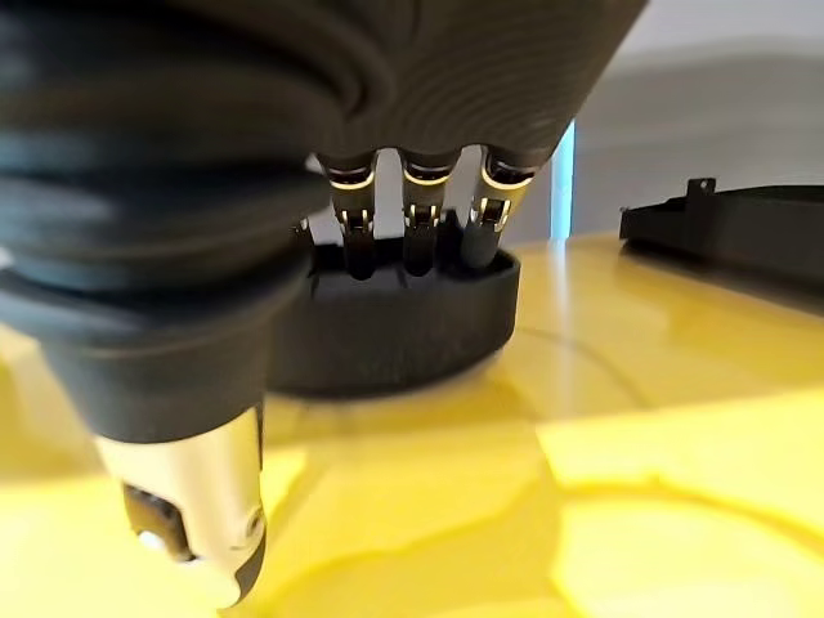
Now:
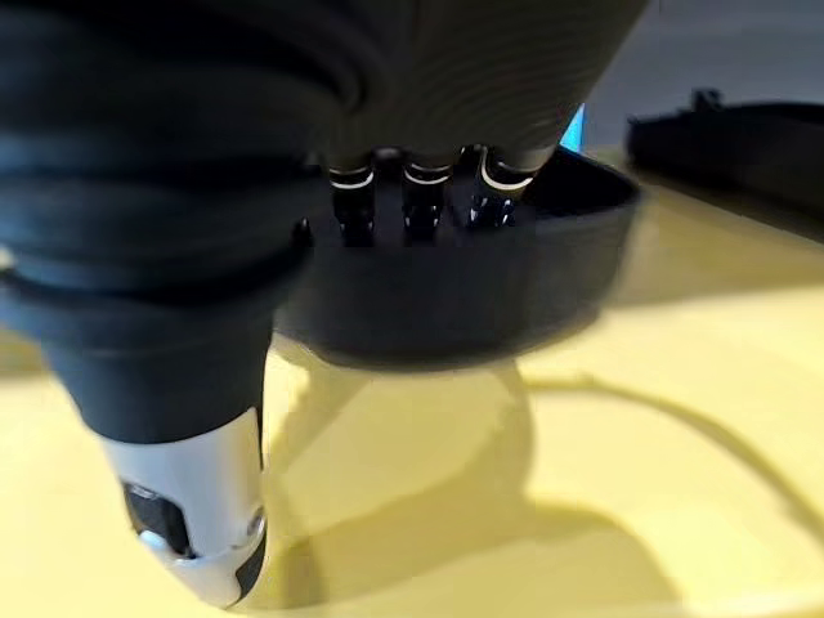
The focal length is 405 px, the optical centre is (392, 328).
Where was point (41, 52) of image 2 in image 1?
on the gripper
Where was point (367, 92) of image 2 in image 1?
on the gripper
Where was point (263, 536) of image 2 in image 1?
on the gripper
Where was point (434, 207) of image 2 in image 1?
on the gripper
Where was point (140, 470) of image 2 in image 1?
on the gripper
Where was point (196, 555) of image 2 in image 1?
on the gripper
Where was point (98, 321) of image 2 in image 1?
on the gripper
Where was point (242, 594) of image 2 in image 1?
on the gripper
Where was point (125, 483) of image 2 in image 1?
on the gripper
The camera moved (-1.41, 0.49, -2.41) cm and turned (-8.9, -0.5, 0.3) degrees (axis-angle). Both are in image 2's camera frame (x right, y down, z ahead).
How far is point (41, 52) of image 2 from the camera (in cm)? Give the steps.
Same point in image 1: it moves with the camera, so can't triangulate
Estimated depth ≈ 3.7 cm
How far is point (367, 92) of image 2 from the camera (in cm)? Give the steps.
Same point in image 1: it moves with the camera, so can't triangulate
Estimated depth ≈ 6.5 cm
